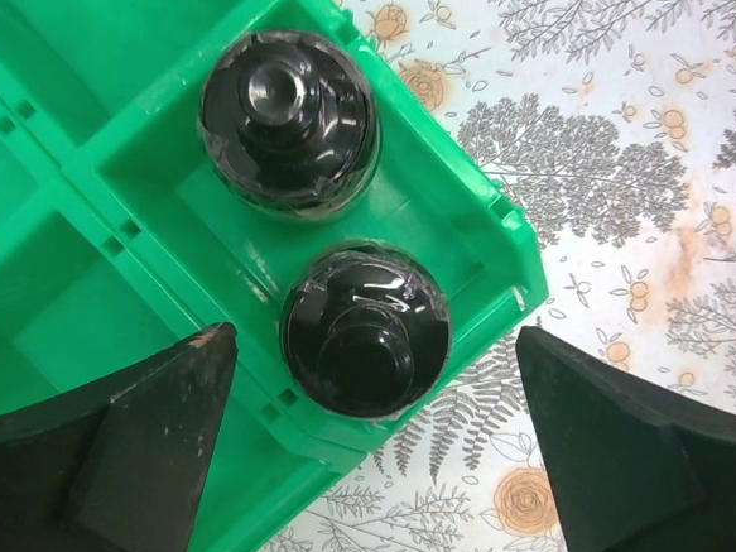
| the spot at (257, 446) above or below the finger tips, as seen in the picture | below |
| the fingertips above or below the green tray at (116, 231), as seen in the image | below |
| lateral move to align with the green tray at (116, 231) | 0.099 metres to the left |
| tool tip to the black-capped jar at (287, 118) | 0.068 metres |
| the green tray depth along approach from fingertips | 0.051 metres |
